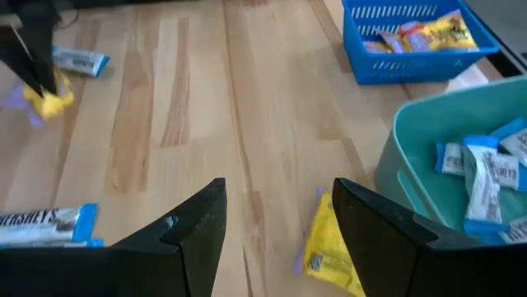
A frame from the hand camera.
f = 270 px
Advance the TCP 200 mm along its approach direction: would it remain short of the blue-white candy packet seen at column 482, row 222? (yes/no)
No

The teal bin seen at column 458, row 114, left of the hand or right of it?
Right

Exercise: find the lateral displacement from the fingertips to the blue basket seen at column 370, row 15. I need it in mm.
135 mm right

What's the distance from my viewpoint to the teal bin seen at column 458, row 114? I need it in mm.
249 mm

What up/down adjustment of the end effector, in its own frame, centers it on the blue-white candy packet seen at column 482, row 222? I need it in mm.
87 mm down

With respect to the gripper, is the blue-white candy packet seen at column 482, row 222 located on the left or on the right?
Right

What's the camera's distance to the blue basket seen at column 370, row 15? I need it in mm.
358 mm

